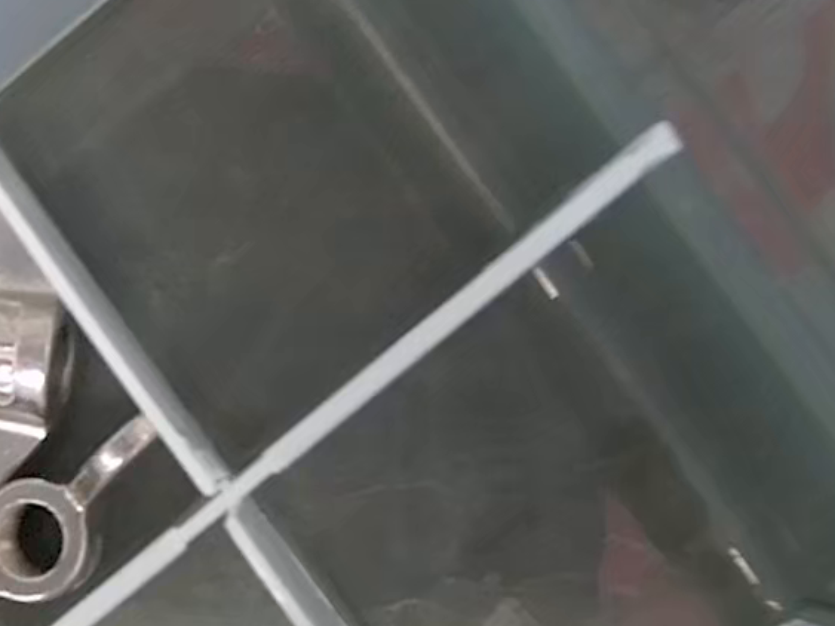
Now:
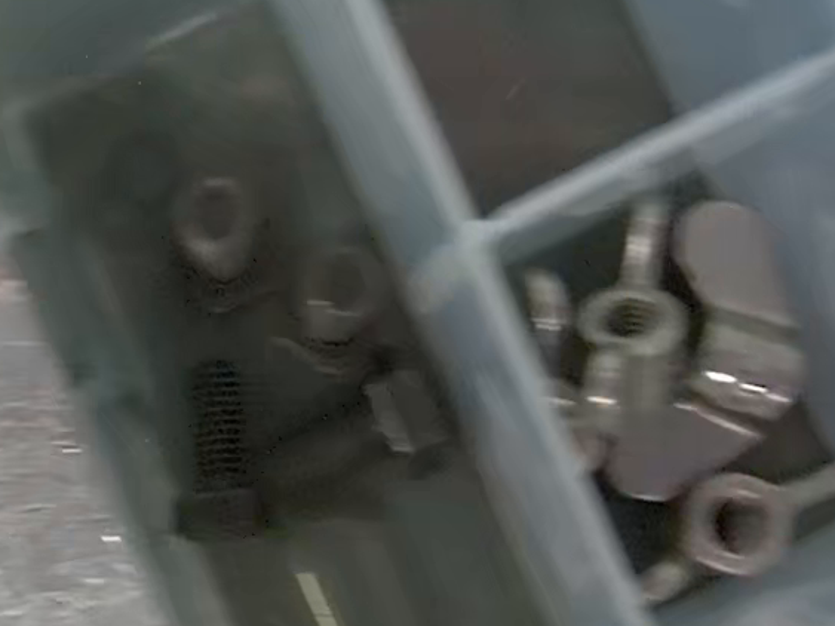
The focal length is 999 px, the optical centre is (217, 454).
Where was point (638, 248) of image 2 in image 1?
out of view
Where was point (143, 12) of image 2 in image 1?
out of view
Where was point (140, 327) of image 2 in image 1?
out of view
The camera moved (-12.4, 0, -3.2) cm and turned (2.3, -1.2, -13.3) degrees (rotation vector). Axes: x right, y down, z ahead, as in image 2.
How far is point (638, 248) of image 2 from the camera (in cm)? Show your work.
Match in image 1: out of view, so can't triangulate
Estimated depth ≈ 18.8 cm
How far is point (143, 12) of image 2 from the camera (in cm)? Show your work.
Match in image 1: out of view, so can't triangulate
Estimated depth ≈ 19.7 cm
